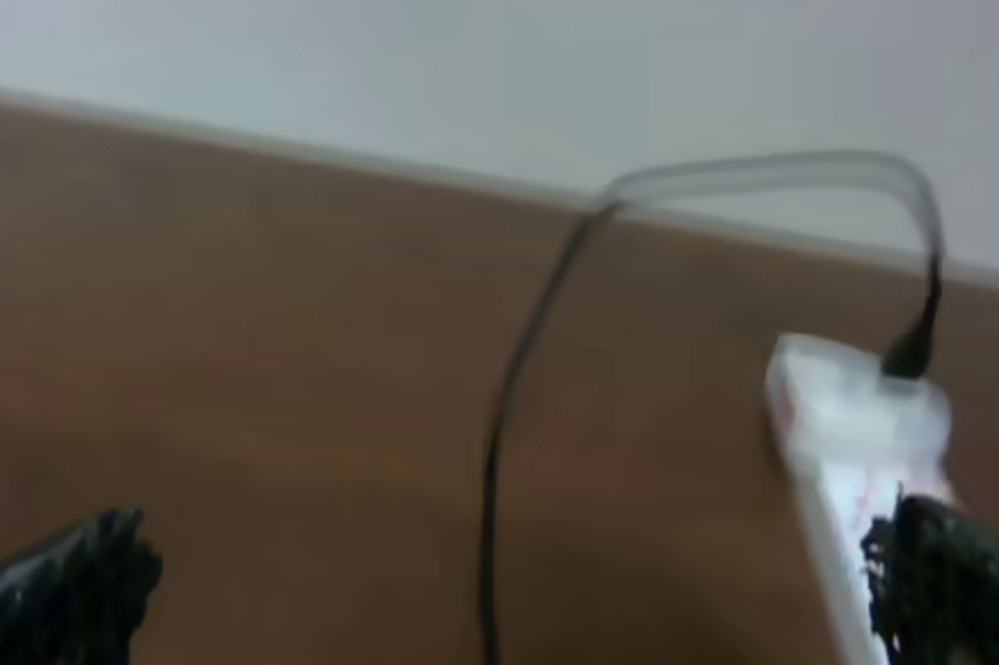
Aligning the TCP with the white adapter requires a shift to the right.
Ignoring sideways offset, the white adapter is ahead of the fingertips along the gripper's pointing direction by 19.7 centimeters.
